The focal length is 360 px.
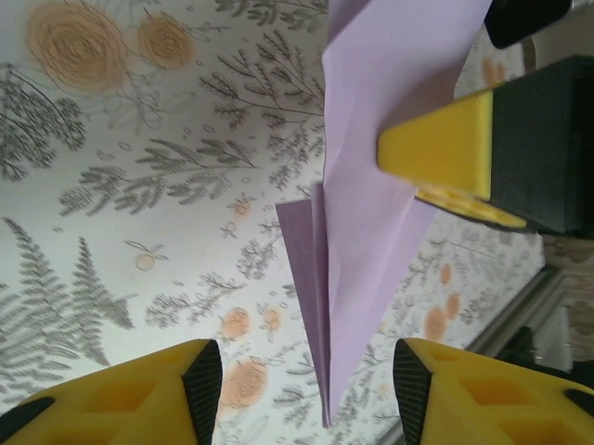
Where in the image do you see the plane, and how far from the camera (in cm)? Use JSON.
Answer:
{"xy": [362, 232], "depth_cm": 13.1}

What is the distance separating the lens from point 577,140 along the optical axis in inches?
4.78

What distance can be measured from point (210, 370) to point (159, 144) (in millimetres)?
138

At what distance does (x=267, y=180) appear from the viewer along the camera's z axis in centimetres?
23.3

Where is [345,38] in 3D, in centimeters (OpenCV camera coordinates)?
(1.6, -6.4, 12.5)

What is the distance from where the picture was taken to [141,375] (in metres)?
0.071

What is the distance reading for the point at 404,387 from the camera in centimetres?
8.6

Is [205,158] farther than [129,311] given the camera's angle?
Yes

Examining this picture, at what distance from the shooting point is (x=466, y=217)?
0.164 metres

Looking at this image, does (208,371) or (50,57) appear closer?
(208,371)

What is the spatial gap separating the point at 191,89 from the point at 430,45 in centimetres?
12.8

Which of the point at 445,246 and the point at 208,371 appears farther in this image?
the point at 445,246

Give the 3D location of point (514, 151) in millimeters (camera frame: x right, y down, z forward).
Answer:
(70, -23, 117)

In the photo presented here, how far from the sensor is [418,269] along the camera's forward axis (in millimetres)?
346

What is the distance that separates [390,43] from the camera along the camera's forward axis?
12.8cm

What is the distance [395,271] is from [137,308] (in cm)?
12.7

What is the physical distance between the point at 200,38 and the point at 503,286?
473 mm

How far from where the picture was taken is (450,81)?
0.137 meters
